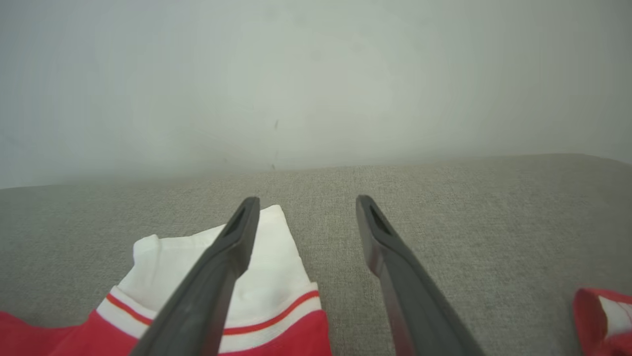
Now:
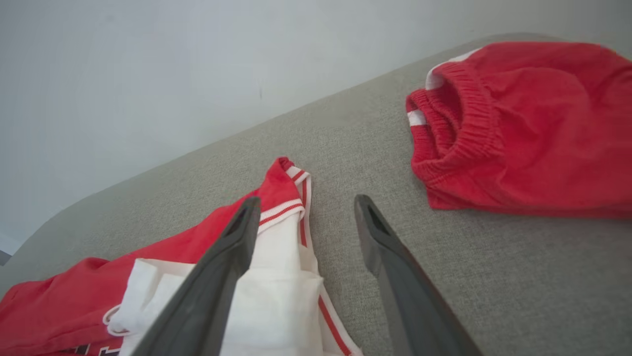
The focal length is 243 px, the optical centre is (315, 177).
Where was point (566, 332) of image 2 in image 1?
out of view
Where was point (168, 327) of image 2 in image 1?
on the gripper
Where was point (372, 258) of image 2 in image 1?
on the gripper
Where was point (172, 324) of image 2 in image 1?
on the gripper
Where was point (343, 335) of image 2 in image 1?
out of view
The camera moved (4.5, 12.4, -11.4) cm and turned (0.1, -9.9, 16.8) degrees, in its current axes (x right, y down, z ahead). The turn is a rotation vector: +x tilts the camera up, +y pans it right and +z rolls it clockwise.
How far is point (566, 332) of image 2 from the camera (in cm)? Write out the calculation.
In image 1: out of view, so can't triangulate
Depth by eye ≈ 9.7 cm
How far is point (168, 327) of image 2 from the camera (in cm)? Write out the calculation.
In image 1: it moves with the camera, so can't triangulate
Depth by eye ≈ 5.5 cm
